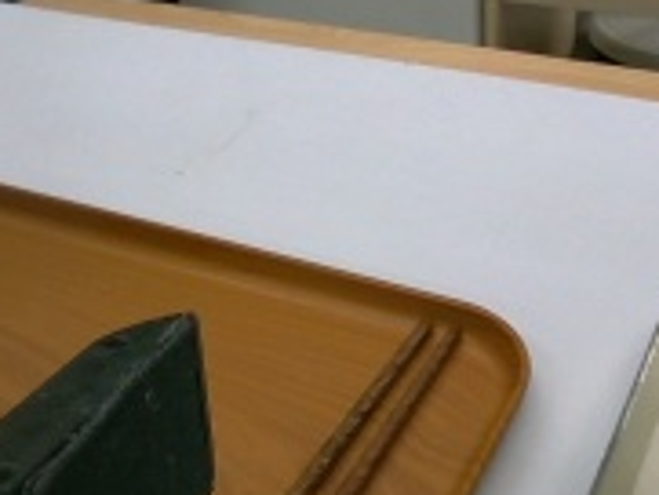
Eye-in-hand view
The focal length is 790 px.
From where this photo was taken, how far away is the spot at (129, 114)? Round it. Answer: 46 centimetres
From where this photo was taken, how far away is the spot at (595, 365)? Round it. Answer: 25 centimetres
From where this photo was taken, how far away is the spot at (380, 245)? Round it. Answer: 33 centimetres
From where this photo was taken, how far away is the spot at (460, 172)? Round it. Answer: 37 centimetres
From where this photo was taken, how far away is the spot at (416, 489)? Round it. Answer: 22 centimetres
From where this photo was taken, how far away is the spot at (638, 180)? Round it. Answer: 35 centimetres
